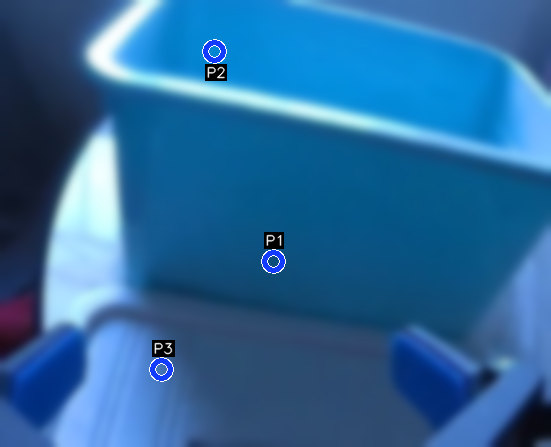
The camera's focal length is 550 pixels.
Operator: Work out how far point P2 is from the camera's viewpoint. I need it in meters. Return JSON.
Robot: {"value_m": 0.457}
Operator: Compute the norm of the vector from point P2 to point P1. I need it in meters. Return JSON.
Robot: {"value_m": 0.211}
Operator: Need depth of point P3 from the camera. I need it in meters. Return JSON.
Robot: {"value_m": 0.326}
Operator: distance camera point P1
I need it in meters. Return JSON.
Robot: {"value_m": 0.345}
